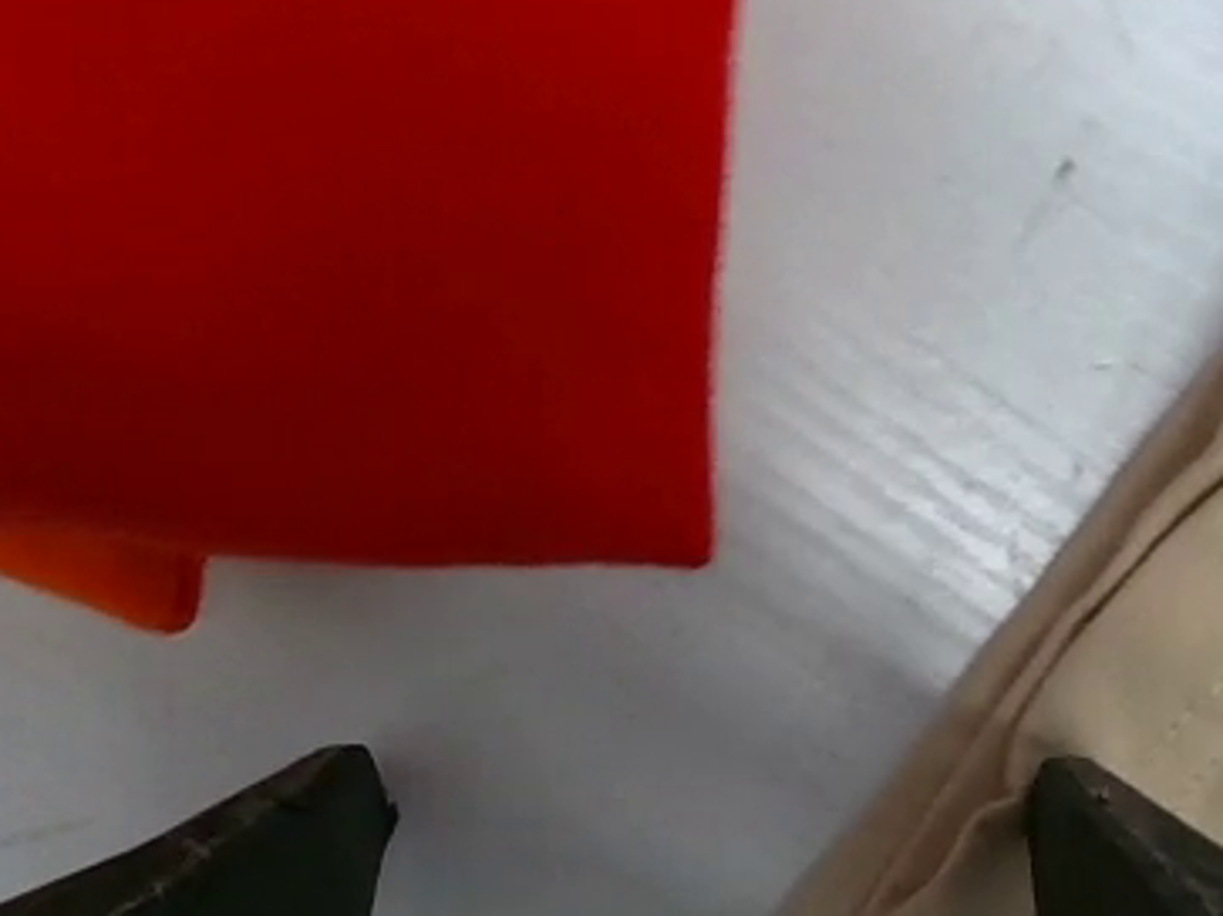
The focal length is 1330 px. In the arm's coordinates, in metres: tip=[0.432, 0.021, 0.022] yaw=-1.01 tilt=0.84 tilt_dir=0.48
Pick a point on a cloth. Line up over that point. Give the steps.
Cloth: at (190, 186)
Going straight down, the gripper lands at: (696, 778)
Offset right in the image ≈ -0.038 m
Offset up in the image ≈ 0.050 m
Image right, in the arm's axes = (cos(yaw), sin(yaw)) = (cos(-1.01), sin(-1.01)) = (0.532, -0.847)
Image up, in the arm's axes = (-sin(yaw), cos(yaw)) = (0.847, 0.532)
Move = offset right · image right + offset up · image up = -0.038 · (0.532, -0.847) + 0.050 · (0.847, 0.532) = (0.022, 0.059) m
New position = tip + move = (0.432, 0.021) + (0.022, 0.059) = (0.454, 0.080) m
Distance to move = √(0.022² + 0.059²) = 0.063 m
Already lined up (within 0.02 m)? 0.063 ≥ 0.02, so no
